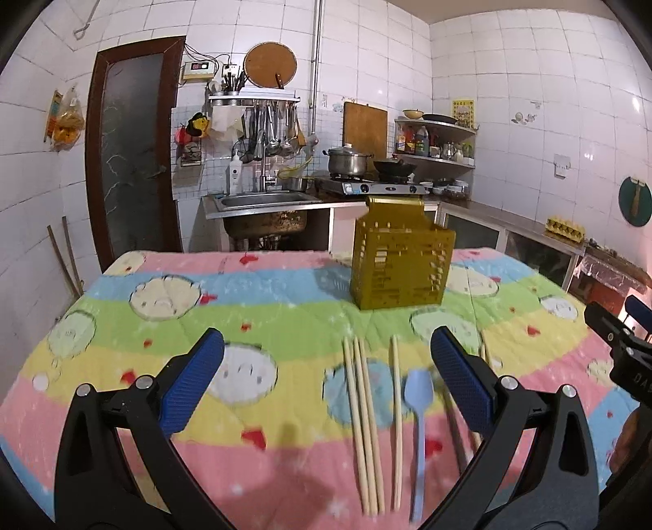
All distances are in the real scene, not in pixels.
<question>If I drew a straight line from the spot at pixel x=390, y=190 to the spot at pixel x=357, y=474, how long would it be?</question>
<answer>Roughly 1.53 metres.</answer>
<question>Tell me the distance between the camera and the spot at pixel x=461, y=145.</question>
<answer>Maybe 1.84 metres.</answer>
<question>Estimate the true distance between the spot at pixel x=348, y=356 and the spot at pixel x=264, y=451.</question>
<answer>Just about 0.15 metres.</answer>
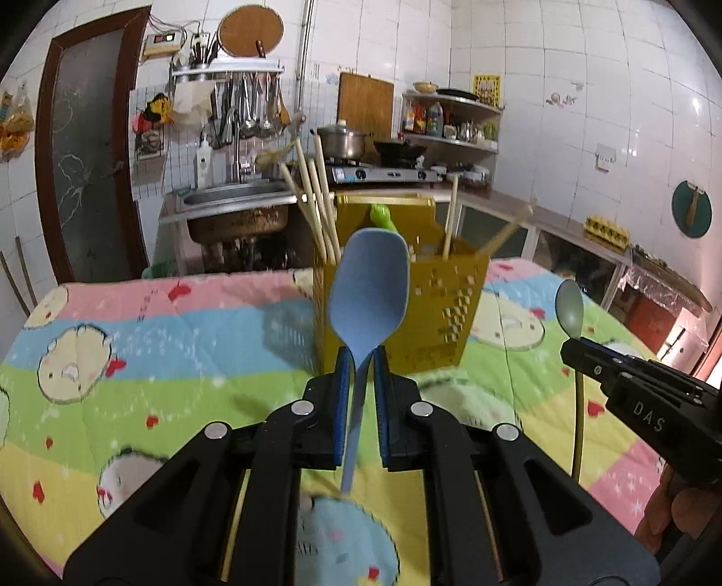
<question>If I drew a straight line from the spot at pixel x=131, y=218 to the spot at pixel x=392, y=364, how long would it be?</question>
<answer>Roughly 1.52 metres.</answer>
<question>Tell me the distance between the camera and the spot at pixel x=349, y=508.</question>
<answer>Maybe 0.15 metres.</answer>
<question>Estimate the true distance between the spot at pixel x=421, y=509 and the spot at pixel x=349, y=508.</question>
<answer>Just about 0.05 metres.</answer>
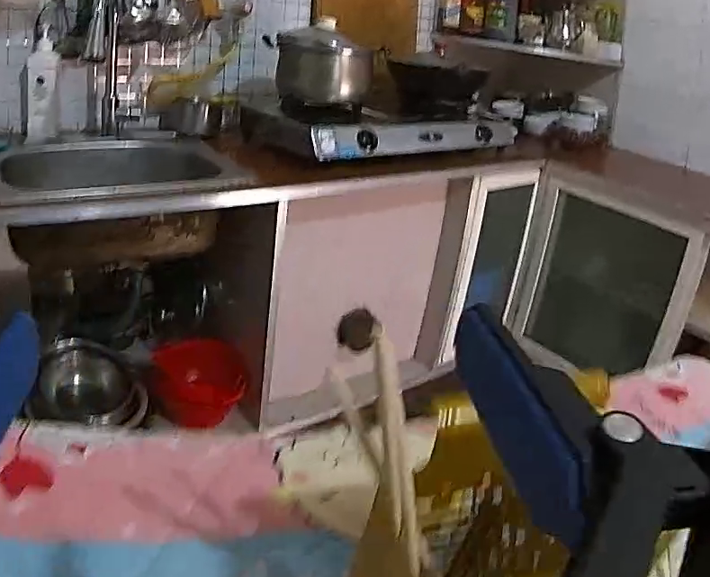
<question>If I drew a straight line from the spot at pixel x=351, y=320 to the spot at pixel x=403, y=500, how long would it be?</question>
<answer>Roughly 1.22 metres.</answer>
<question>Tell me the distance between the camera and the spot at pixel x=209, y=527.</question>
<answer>Maybe 0.34 metres.</answer>
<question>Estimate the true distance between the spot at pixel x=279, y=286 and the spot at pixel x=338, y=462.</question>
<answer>Just about 0.85 metres.</answer>
